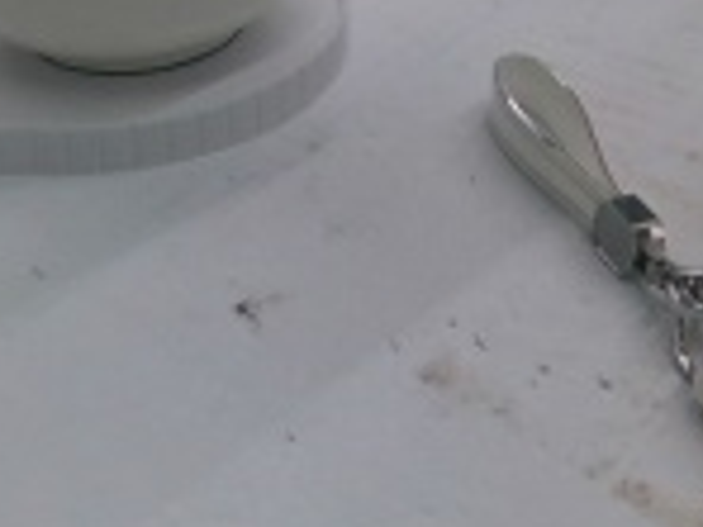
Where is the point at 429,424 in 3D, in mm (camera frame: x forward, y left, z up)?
(233, -17, -37)

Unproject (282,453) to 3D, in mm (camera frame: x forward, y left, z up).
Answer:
(225, 15, -42)

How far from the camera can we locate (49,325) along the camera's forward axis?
253mm

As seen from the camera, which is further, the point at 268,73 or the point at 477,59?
the point at 477,59

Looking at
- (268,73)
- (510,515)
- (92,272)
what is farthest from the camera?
(268,73)

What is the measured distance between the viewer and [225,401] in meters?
0.235

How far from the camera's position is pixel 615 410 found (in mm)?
239

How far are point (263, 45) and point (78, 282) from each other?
11.2 centimetres

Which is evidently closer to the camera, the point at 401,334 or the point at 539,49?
the point at 401,334

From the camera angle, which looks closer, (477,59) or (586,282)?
(586,282)

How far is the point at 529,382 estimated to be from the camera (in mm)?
244

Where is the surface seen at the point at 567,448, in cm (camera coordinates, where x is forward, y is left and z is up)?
(23.0, -4.7, -4.1)

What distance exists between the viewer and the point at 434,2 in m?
0.394

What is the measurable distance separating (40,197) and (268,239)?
69 millimetres

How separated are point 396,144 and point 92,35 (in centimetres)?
9.6

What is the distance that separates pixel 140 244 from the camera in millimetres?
278

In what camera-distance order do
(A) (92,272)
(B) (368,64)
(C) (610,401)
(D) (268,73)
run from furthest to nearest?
(B) (368,64) > (D) (268,73) > (A) (92,272) > (C) (610,401)

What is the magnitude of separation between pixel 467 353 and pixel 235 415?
5.9 centimetres

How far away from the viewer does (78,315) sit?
256mm

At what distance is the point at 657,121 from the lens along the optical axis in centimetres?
33.5

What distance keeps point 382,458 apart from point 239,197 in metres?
0.102

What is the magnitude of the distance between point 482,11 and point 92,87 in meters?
0.152

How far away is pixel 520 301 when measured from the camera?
0.876 feet
